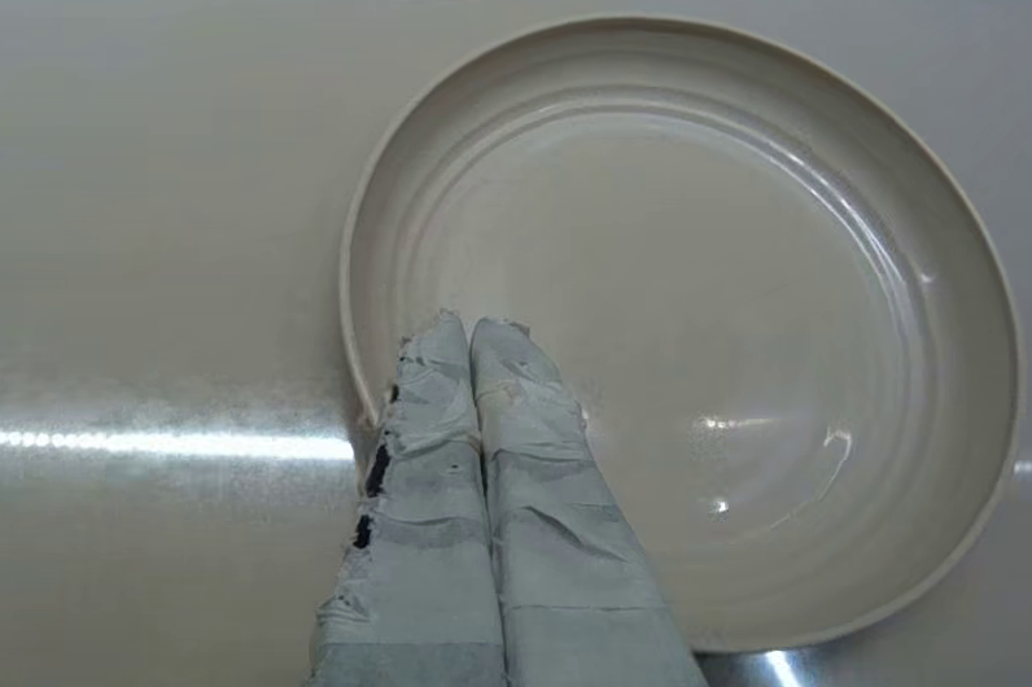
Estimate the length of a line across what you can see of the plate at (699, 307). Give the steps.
True span ≈ 20.9 cm
Edge pixels: (429, 92), (979, 530)
Span in the image = √((979 - 429)² + (530 - 92)²) = 703 px
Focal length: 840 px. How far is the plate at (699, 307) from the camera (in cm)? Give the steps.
Depth = focal length × true span / span in the image = 840 × 20.9 / 703 = 25.0 cm
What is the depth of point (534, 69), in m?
0.287
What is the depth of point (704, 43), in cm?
28.6
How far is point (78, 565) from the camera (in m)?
0.227
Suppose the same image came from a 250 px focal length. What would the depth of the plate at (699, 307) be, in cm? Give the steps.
Depth = focal length × true span / span in the image = 250 × 20.9 / 703 = 7.4 cm
